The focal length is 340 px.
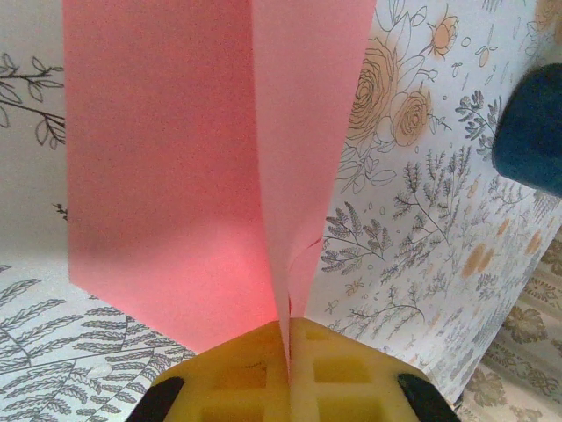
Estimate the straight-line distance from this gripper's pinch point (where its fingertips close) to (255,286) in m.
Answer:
0.045

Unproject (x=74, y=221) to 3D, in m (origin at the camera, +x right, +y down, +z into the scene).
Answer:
(-0.055, 0.003, 0.089)

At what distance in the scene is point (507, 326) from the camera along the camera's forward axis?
622mm

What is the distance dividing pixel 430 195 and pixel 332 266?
8.6 cm

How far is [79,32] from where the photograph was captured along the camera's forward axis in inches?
2.91

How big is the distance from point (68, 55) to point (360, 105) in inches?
4.03

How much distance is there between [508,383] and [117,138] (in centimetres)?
75.8

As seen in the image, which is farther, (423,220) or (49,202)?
(423,220)

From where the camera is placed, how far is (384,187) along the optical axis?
6.90 inches

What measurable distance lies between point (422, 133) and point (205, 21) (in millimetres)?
130

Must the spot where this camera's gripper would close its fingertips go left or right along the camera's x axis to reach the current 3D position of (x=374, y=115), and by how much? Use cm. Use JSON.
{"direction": "right", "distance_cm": 3.7}

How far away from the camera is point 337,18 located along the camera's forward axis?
115mm

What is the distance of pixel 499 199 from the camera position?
0.301m

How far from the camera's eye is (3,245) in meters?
0.081

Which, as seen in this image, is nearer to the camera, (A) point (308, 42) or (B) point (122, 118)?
(B) point (122, 118)

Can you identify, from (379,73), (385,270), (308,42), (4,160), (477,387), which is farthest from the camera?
(477,387)

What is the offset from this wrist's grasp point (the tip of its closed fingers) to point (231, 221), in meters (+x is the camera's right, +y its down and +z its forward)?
(-0.020, -0.031, 0.024)

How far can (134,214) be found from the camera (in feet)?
0.318

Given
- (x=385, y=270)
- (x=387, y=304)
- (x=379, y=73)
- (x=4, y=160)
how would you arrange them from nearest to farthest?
(x=4, y=160)
(x=379, y=73)
(x=385, y=270)
(x=387, y=304)

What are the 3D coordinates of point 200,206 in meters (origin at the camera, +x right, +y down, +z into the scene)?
(-0.026, -0.002, 0.109)

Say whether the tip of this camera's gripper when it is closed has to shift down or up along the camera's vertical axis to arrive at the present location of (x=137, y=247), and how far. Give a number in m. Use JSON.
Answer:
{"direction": "up", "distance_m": 0.024}

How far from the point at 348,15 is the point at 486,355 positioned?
28.09 inches

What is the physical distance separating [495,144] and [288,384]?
24.9 cm

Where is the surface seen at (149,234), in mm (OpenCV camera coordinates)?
(-40, 7, 102)

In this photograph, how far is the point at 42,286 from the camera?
3.55 inches

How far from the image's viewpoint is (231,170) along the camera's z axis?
111mm
